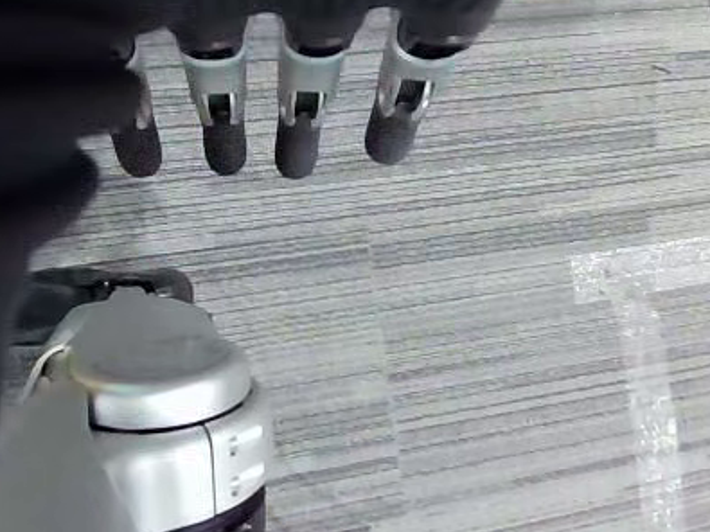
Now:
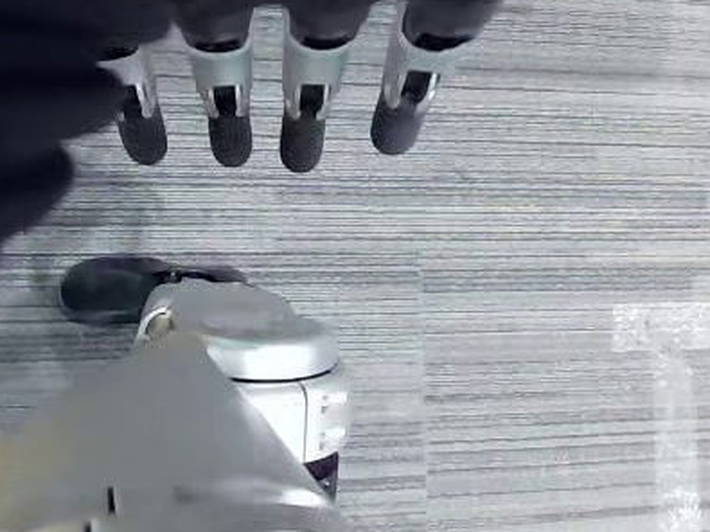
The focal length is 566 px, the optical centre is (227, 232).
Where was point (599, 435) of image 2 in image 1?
[570, 391]
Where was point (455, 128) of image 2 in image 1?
hidden
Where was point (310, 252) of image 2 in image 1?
[253, 242]
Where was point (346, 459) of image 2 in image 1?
[314, 450]
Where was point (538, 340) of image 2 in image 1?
[498, 303]
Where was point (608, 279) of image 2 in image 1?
[563, 231]
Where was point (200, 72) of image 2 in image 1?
on the gripper
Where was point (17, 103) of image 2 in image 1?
on the gripper
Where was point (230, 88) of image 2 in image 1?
on the gripper
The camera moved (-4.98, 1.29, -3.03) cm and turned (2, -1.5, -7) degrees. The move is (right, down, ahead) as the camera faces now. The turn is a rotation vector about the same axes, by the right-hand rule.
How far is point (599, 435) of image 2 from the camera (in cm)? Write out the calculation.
Match in image 1: (570, 391)
Lens distortion: small
With the camera's turn undone = (570, 391) rotated by (-2, 1.5, 7) degrees = (571, 458)
Parallax in x = 571 - 599 = -28 px
Pixels from centre = 571 - 227 = 344 px
Depth = (focal length · move right - pixels from centre · move ahead) / parallax = (566 · (-4.98) - 344 · (-3.03)) / (-28) = (-2818.68 - (-1042.32)) / (-28) = -1776.36 / (-28) = 63.4 cm
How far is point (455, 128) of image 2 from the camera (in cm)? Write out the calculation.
Match in image 1: hidden, so can't triangulate
Estimated depth ≈ 63.8 cm
